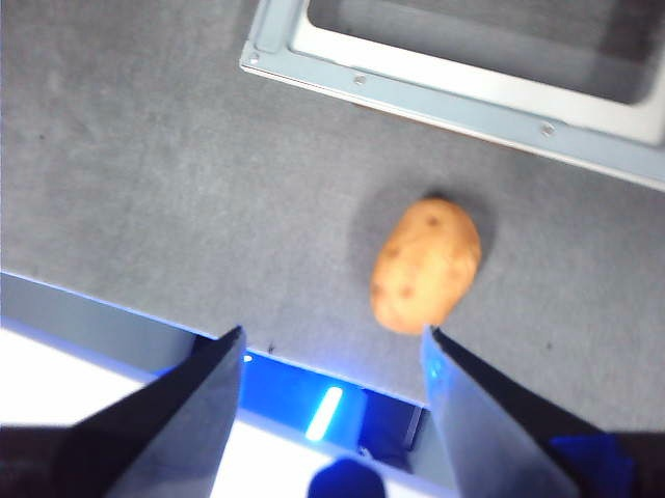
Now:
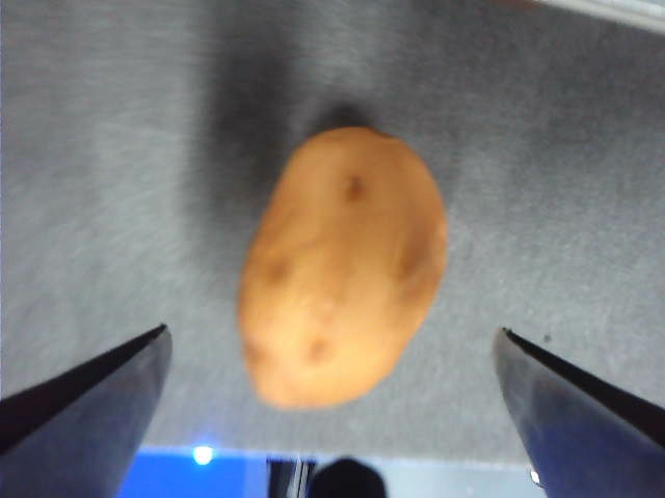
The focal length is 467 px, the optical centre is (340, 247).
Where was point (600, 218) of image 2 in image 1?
[583, 273]
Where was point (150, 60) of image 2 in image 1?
[350, 165]
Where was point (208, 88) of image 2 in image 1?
[373, 179]
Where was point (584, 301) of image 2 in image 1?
[574, 325]
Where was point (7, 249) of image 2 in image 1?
[265, 241]
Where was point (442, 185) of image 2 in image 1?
[486, 240]
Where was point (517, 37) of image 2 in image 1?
[533, 170]
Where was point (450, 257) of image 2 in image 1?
[489, 282]
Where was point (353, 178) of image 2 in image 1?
[433, 217]
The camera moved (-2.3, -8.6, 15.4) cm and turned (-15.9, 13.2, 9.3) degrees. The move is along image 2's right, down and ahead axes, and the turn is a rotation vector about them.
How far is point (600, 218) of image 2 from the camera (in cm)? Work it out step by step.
Same point in image 1: (583, 273)
Lens distortion: small
Without the rotation = (583, 273) rotated by (15.9, -13.2, -9.3) degrees = (455, 115)
Parallax in x = 455 - 600 = -145 px
Pixels from centre = 455 - 340 = 115 px
Depth = (focal length * move right - pixels from centre * move ahead) / parallax = (467 * (-2.3) - 115 * 15.4) / (-145) = (-1074.1 - 1771) / (-145) = -2845.1 / (-145) = 19.6 cm
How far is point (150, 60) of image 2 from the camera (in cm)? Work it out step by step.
Same point in image 1: (350, 165)
Lens distortion: small
Without the rotation = (350, 165) rotated by (15.9, -13.2, -9.3) degrees = (210, 25)
Parallax in x = 210 - 150 = 60 px
Pixels from centre = 210 - 340 = -130 px
Depth = (focal length * move right - pixels from centre * move ahead) / parallax = (467 * (-2.3) - (-130) * 15.4) / 60 = (-1074.1 - (-2002)) / 60 = 927.9 / 60 = 15.5 cm
